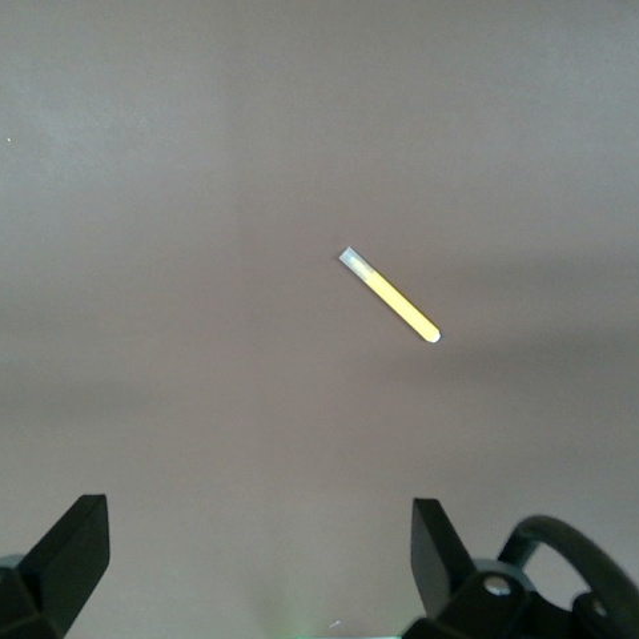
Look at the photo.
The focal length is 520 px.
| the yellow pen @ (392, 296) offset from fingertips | right by 11 centimeters, then up by 4 centimeters, then forward by 36 centimeters |
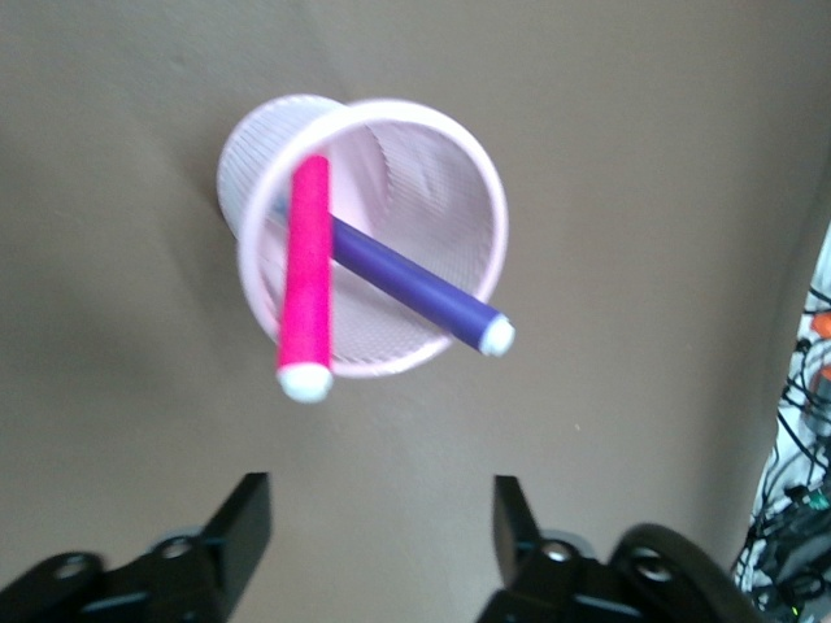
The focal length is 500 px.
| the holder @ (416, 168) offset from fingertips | right by 1 centimeter, then up by 11 centimeters, then forward by 6 centimeters |
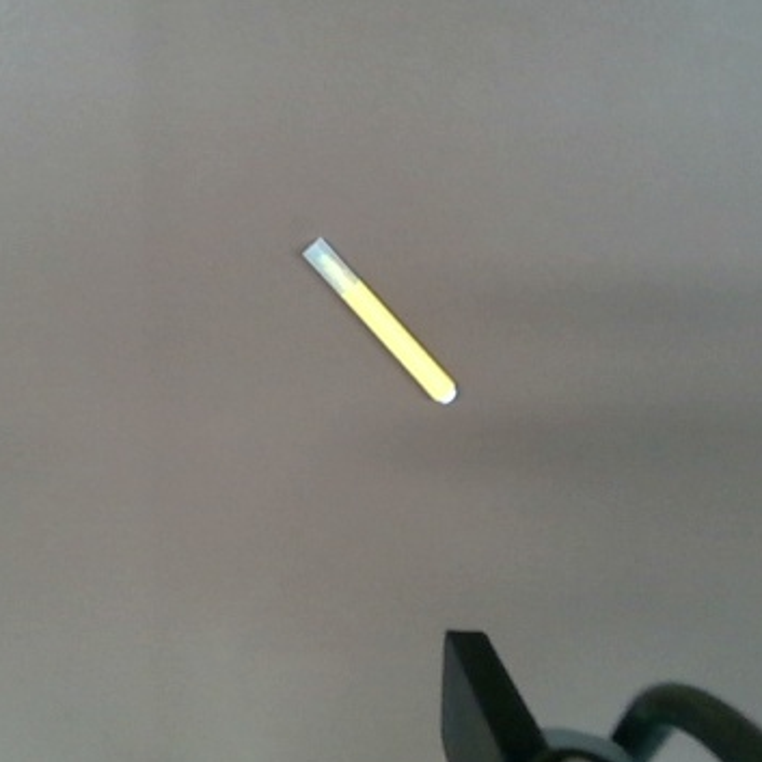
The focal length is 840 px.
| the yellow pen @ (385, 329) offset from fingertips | right by 9 centimeters, then up by 3 centimeters, then forward by 36 centimeters |
